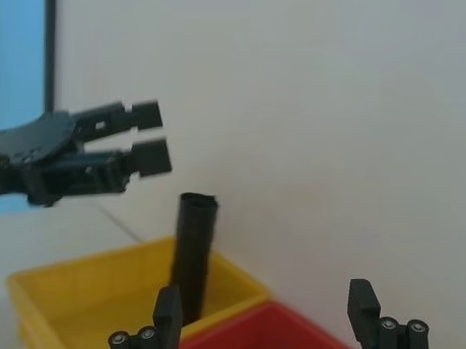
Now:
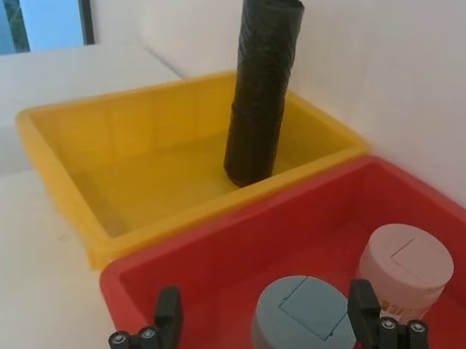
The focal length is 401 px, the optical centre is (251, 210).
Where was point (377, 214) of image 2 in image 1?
[278, 345]
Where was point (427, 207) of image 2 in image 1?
[309, 338]
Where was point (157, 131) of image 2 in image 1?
[112, 284]
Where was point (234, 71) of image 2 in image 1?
[172, 238]
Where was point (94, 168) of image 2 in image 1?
[59, 315]
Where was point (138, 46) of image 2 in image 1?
[95, 207]
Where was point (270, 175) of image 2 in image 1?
[201, 317]
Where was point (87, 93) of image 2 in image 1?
[53, 250]
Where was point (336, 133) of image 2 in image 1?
[247, 284]
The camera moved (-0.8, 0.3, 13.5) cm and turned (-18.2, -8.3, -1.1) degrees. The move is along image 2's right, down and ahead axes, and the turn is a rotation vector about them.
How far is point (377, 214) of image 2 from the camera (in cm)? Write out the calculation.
Same point in image 1: (278, 345)
Lens distortion: small
Corrected for the turn = (278, 345) rotated by (18.2, 8.3, 1.1) degrees = (333, 215)
Parallax in x = 333 − 377 = -44 px
Pixels from centre = 333 − 251 = 82 px
Depth = (focal length × move right − pixels from centre × move ahead) / parallax = (401 × (-0.8) − 82 × 13.5) / (-44) = (-320.8 − 1107) / (-44) = -1427.8 / (-44) = 32.4 cm
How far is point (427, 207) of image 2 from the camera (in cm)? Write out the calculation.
Same point in image 1: (309, 338)
Lens distortion: small
Corrected for the turn = (309, 338) rotated by (18.2, 8.3, 1.1) degrees = (365, 210)
Parallax in x = 365 − 427 = -62 px
Pixels from centre = 365 − 251 = 114 px
Depth = (focal length × move right − pixels from centre × move ahead) / parallax = (401 × (-0.8) − 114 × 13.5) / (-62) = (-320.8 − 1539) / (-62) = -1859.8 / (-62) = 30.0 cm
